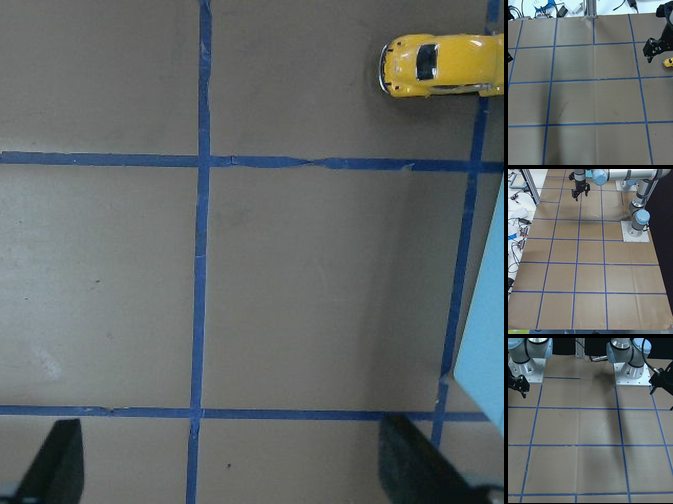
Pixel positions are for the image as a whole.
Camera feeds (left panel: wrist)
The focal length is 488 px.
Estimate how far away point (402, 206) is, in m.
0.43
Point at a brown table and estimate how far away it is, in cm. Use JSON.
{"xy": [54, 273], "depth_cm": 44.4}
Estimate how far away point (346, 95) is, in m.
0.41
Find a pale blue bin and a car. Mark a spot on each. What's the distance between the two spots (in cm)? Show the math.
Pale blue bin: at (496, 316), depth ~ 40.6 cm
Car: at (446, 65), depth ~ 37.3 cm
Difference in the image plane ~ 20.5 cm
Depth difference = 40.6 - 37.3 = 3.3 cm
Total distance = sqrt(difference in the image plane**2 + depth difference**2) = sqrt(20.5**2 + 3.3**2) = 20.8 cm
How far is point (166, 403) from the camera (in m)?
0.47
